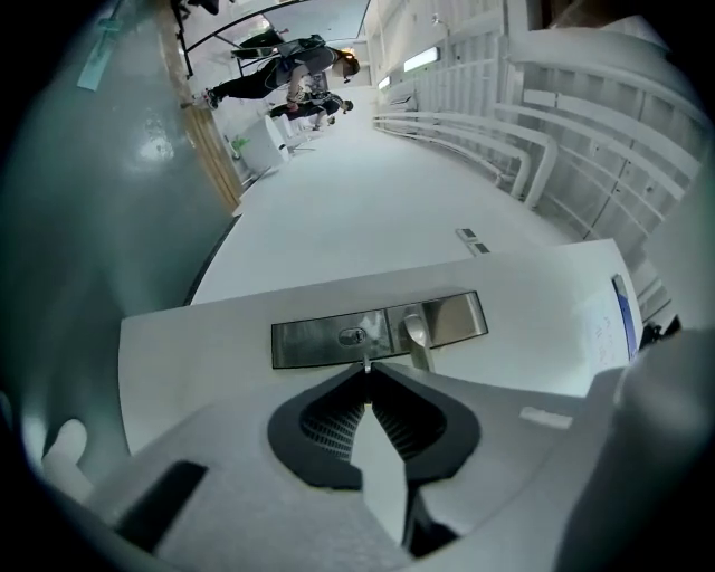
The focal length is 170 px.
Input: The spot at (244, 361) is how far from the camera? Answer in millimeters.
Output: 227 millimetres.
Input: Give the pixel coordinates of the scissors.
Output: No scissors visible.
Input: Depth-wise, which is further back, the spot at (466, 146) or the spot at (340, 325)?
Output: The spot at (466, 146).
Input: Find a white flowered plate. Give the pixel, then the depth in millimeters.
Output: Not in the image.
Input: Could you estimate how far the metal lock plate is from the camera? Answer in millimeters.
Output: 225 millimetres.
